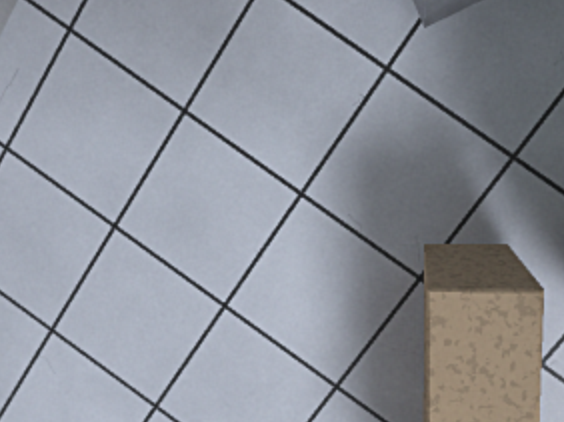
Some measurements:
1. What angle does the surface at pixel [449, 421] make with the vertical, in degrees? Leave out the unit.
90
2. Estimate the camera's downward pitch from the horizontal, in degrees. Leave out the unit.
77
